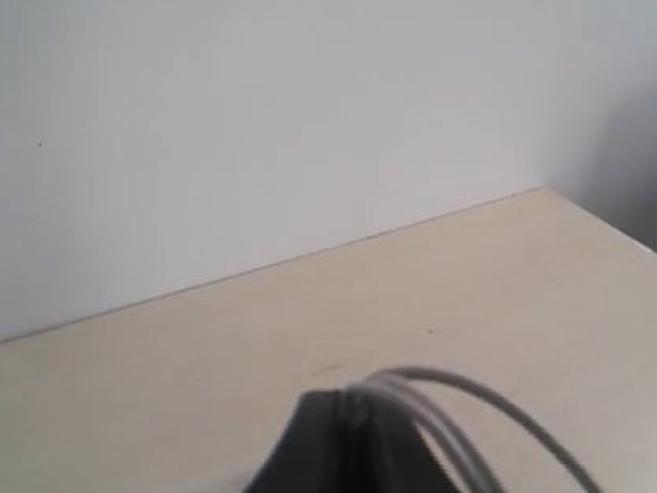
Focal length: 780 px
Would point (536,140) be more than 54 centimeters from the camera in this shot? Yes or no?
Yes.
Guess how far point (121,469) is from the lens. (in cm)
It's about 52.7 centimeters away.
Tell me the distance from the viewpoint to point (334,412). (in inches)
Close to 4.2 inches.
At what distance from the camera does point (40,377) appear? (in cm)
Approximately 58.5 centimeters.
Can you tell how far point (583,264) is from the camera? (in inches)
Looks like 33.4 inches.
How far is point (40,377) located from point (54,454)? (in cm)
I'd say 7.5 centimeters.
